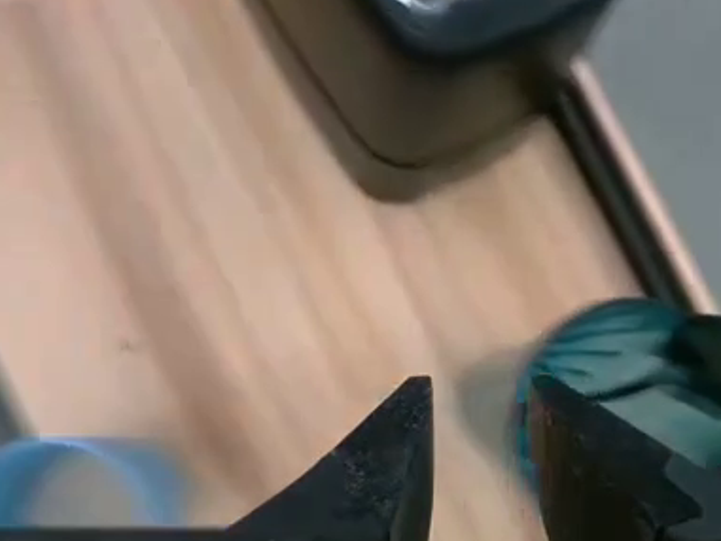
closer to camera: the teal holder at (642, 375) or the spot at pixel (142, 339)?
The teal holder at (642, 375).
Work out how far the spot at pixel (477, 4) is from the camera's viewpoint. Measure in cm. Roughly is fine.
22 centimeters.
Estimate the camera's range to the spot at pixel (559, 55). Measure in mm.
259 millimeters.
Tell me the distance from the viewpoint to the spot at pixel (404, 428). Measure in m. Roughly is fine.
0.08 meters.
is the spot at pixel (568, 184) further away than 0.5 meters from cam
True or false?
False.
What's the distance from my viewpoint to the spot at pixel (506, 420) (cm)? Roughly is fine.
36 centimeters.
